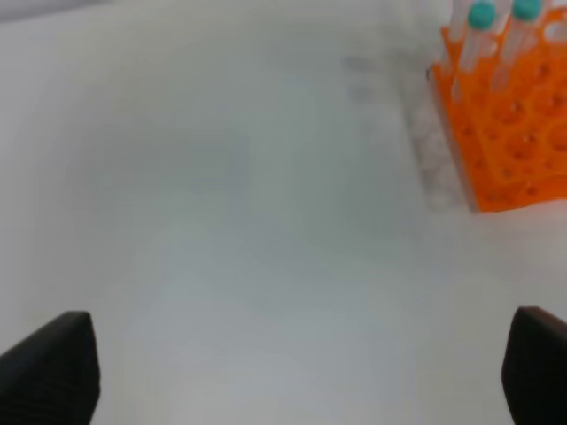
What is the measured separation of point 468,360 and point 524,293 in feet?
0.244

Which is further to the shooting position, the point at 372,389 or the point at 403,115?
the point at 403,115

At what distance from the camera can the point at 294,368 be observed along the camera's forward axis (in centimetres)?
42.5

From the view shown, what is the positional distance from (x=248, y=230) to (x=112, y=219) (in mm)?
128

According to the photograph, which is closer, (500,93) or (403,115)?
(500,93)

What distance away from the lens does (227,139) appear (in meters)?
0.530

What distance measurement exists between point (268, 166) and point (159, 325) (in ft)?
0.579

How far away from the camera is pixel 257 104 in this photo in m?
0.549

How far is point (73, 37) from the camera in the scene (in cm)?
60.5

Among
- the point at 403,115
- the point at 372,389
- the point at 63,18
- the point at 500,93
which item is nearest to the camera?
the point at 372,389

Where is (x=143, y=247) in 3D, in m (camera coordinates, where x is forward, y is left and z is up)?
(0.483, 0.126, -0.034)

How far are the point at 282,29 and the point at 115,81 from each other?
187 millimetres

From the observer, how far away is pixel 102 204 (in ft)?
1.663

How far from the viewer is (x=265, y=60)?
0.573m

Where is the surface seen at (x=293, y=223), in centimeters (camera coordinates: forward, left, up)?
(48.4, -0.9, -1.3)

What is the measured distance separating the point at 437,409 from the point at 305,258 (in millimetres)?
156

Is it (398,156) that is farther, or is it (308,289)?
(398,156)

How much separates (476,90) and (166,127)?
293 millimetres

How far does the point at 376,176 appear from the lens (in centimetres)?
50.0

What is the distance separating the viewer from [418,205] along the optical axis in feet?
1.583

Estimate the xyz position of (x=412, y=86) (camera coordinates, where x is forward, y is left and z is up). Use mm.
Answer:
(543, -129, 124)

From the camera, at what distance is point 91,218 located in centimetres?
50.1

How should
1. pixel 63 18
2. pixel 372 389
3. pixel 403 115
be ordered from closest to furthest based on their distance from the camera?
pixel 372 389
pixel 403 115
pixel 63 18
